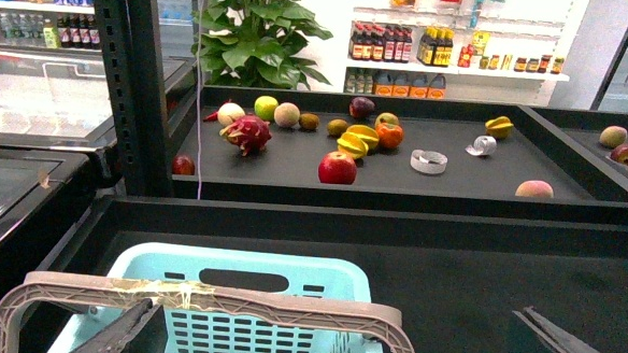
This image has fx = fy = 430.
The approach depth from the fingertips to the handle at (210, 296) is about 0.143 metres.
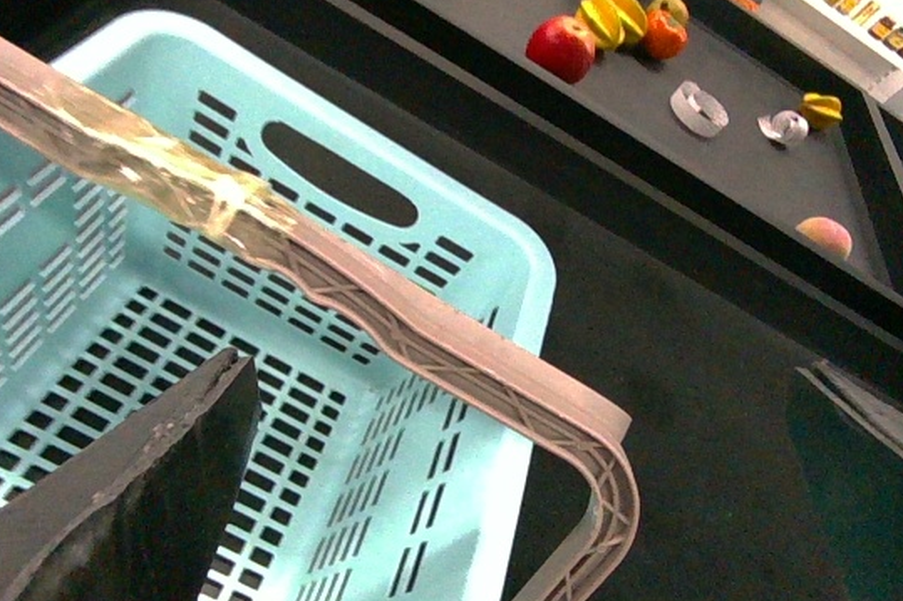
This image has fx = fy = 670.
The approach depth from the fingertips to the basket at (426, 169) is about 0.300 metres.
